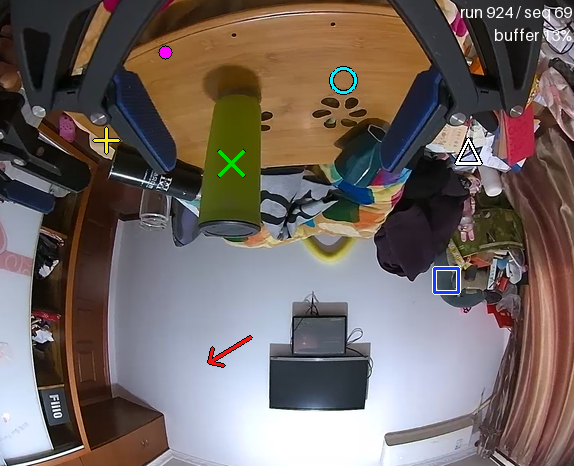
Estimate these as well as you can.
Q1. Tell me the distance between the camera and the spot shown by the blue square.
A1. Roughly 157.1 cm

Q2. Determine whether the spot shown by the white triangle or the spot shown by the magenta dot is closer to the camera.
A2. The spot shown by the magenta dot

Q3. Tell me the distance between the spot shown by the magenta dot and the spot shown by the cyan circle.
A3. Roughly 21.0 cm

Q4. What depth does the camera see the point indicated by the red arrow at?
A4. Roughly 178.0 cm

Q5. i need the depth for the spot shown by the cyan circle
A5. Roughly 25.6 cm

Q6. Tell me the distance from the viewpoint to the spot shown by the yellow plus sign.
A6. Roughly 33.2 cm

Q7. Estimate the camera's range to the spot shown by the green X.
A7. Roughly 23.6 cm

